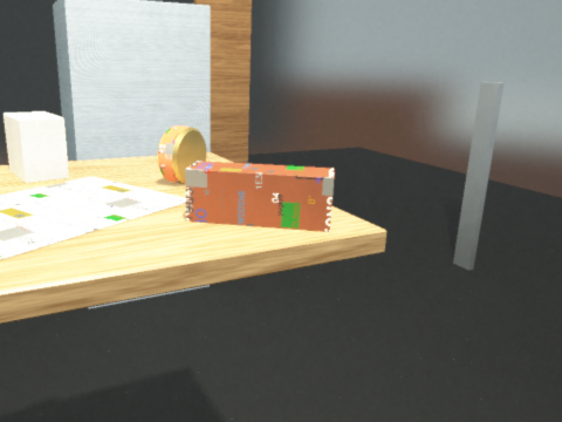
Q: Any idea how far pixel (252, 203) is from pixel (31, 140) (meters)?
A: approx. 0.373 meters
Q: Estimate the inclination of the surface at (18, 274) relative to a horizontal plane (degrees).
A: approx. 0°
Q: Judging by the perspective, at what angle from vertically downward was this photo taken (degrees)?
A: approx. 73°
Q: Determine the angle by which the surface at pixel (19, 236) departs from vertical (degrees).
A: approx. 90°
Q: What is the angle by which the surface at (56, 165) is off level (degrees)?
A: approx. 90°
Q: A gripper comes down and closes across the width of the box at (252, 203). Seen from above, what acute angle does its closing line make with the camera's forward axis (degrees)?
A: approx. 6°
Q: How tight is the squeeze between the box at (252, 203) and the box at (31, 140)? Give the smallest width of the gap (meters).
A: approx. 0.263 meters
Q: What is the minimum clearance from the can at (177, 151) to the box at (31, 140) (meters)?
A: approx. 0.149 meters
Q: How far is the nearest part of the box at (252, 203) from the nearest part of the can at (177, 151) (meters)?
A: approx. 0.107 meters
